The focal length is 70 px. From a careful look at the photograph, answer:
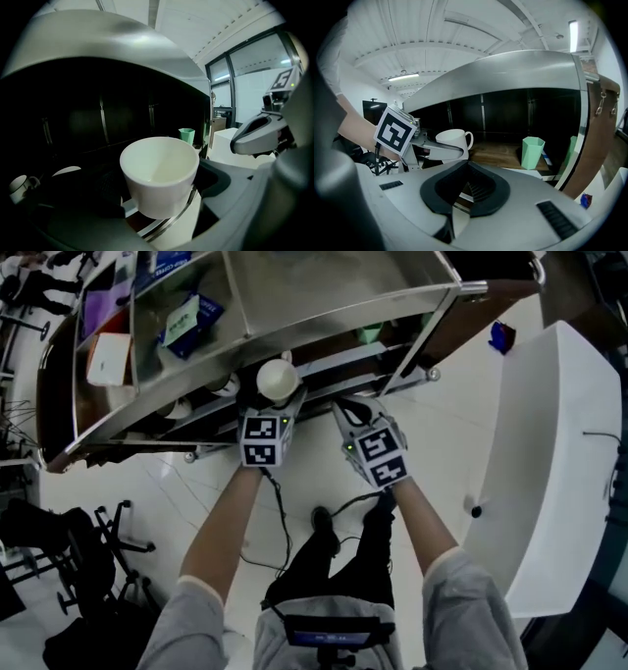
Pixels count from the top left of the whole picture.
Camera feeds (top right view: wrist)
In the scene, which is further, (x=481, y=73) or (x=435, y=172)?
(x=481, y=73)

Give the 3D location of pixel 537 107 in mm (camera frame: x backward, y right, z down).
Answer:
(-345, 403, -106)

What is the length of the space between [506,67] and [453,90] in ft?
0.421

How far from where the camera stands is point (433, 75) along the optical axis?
2.738 m

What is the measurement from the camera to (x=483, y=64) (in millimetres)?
127

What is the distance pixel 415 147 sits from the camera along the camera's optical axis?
0.415ft

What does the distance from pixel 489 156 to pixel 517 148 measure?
0.148 m

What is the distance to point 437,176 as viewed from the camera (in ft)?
0.205

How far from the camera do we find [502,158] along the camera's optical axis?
0.862 feet

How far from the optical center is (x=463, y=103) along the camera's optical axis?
0.671 m

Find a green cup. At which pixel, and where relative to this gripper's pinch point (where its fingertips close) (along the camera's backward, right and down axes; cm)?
(532, 152), offset (-5.8, 18.1, 2.4)

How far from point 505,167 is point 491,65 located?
289mm

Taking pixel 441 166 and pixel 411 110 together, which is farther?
pixel 411 110

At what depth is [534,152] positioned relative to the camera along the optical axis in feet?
0.527

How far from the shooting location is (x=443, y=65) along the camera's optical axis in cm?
230.6

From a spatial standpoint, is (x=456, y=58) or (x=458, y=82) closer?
(x=458, y=82)

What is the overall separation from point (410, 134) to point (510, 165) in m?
0.293

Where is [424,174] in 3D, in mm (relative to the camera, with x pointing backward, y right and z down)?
(-62, -47, 52)
